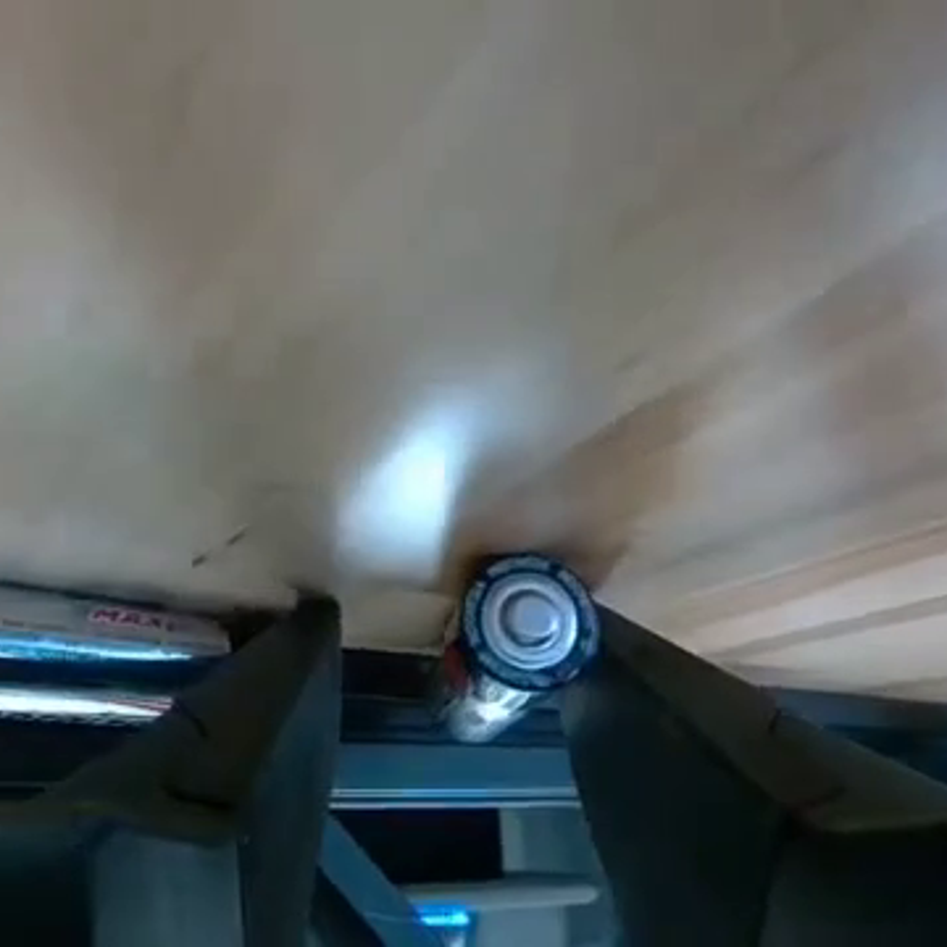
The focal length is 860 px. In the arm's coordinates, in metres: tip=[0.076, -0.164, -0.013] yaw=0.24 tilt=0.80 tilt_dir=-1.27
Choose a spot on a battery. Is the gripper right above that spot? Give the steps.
Battery: at (522, 632)
Spot straight below the gripper: (444, 604)
Gap right in the image ≈ 0.006 m
Gap up in the image ≈ 0.021 m (measured parallel to the ground, though from here the point appears below the landing spot)
Image right, in the arm's axes = (cos(yaw), sin(yaw)) = (cos(0.24), sin(0.24)) = (0.971, 0.238)
Image up, in the arm's axes = (-sin(yaw), cos(yaw)) = (-0.238, 0.971)
Move = gap right · image right + gap up · image up = 0.006 · (0.971, 0.238) + 0.021 · (-0.238, 0.971) = (0.001, 0.022) m
Target = tip + move = (0.076, -0.164) + (0.001, 0.022) = (0.077, -0.142) m
Distance to move = √(0.001² + 0.022²) = 0.022 m
Lined up (within 0.02 m)? 0.022 ≥ 0.02, so no
